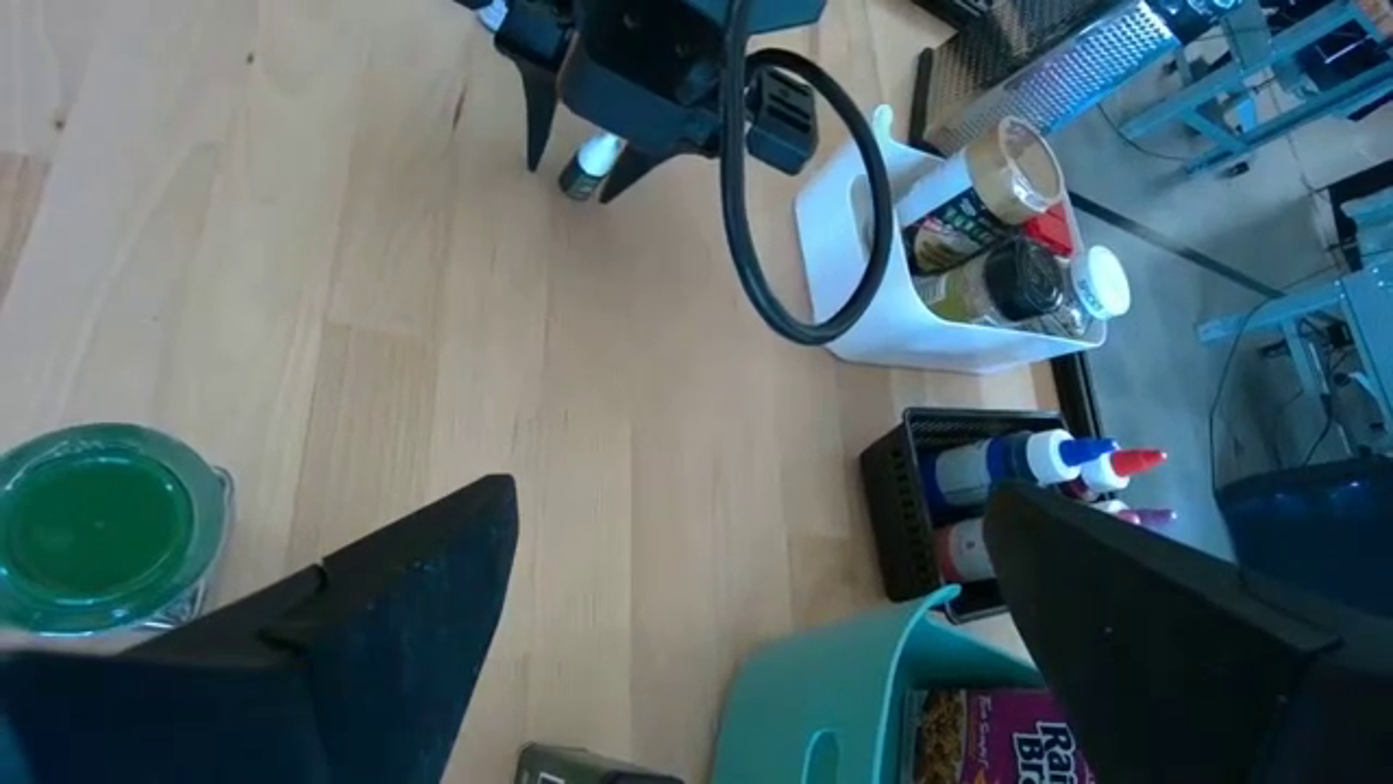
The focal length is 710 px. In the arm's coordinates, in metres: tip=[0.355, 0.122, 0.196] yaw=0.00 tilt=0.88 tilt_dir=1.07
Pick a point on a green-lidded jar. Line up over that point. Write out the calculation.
Green-lidded jar: at (99, 523)
Going straight down, the gripper lands at: (453, 607)
Gap right in the image ≈ -0.098 m
Gap up in the image ≈ 0.005 m
Image right, in the arm's axes = (cos(yaw), sin(yaw)) = (cos(0.00), sin(0.00)) = (1.000, 0.000)
Image up, in the arm's axes = (-sin(yaw), cos(yaw)) = (0.000, 1.000)
Move = gap right · image right + gap up · image up = -0.098 · (1.000, 0.000) + 0.005 · (0.000, 1.000) = (-0.098, 0.005) m
New position = tip + move = (0.355, 0.122) + (-0.098, 0.005) = (0.257, 0.127) m
Distance to move = √((-0.098)² + 0.005²) = 0.098 m
Already lined up (within 0.02 m)? 0.098 ≥ 0.02, so no
